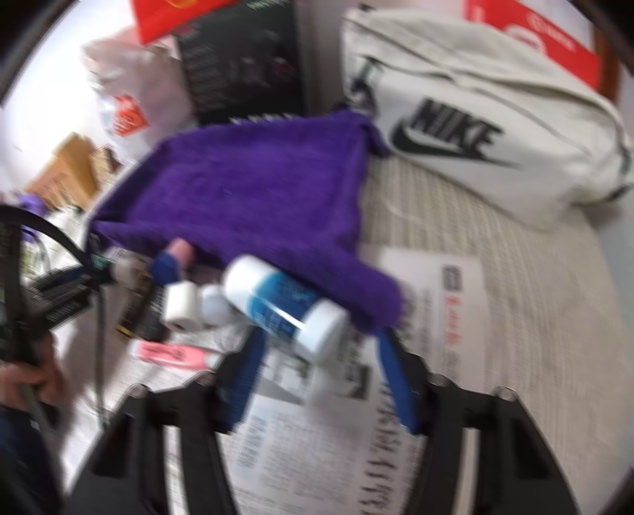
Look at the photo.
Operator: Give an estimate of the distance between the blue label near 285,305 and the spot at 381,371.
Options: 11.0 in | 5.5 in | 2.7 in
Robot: 2.7 in
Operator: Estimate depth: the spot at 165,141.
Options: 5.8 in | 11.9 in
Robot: 11.9 in
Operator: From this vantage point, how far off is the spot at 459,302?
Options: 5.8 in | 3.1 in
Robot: 5.8 in
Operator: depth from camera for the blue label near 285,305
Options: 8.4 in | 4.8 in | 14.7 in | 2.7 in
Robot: 4.8 in
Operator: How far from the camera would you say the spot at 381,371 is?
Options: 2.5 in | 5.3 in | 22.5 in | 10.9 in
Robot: 5.3 in
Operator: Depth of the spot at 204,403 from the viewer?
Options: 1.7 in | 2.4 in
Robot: 2.4 in
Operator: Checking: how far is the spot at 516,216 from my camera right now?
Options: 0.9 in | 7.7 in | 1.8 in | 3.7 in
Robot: 7.7 in
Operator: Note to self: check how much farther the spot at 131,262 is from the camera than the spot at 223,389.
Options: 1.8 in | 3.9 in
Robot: 3.9 in
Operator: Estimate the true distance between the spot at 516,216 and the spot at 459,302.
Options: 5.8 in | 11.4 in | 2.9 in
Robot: 5.8 in
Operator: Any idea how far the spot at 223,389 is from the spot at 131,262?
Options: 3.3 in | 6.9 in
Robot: 6.9 in
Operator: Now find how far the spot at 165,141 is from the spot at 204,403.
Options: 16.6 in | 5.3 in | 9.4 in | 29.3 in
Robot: 16.6 in
